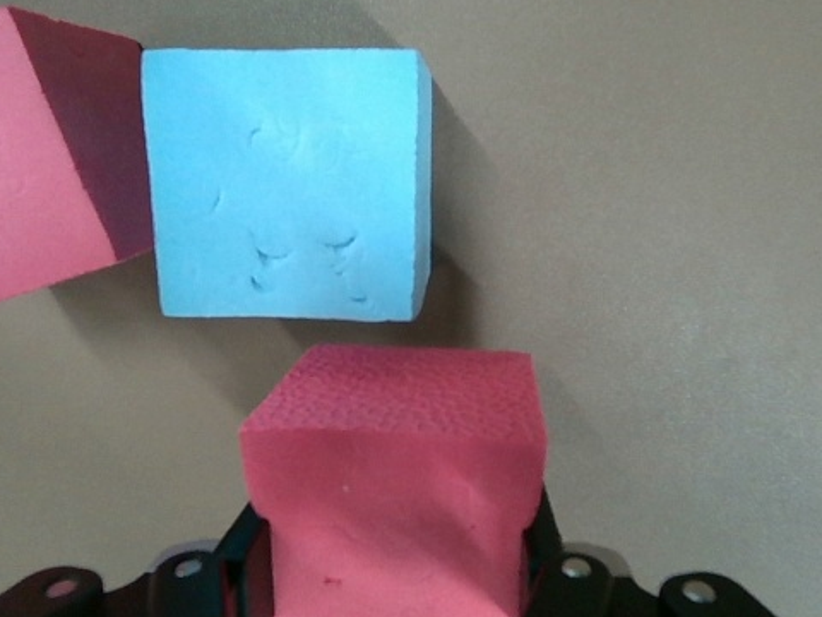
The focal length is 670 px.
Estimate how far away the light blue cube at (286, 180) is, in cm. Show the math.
Actual size ≈ 5.8 cm
Edges: (286, 52), (286, 316)
Size in pixels = 316 − 52 = 264 px
Distance from the camera = focal length × actual size ÷ size in pixels = 670 × 5.8 ÷ 264 = 14.7 cm
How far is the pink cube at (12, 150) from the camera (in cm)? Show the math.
Actual size ≈ 6.2 cm
Edges: (3, 9), (22, 291)
Size in pixels = √((22 − 3)² + (291 − 9)²) = 283 px
Distance from the camera = focal length × actual size ÷ size in pixels = 670 × 6.2 ÷ 283 = 14.7 cm
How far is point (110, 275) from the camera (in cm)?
21.3
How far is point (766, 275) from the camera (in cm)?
20.8
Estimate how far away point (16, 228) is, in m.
0.150
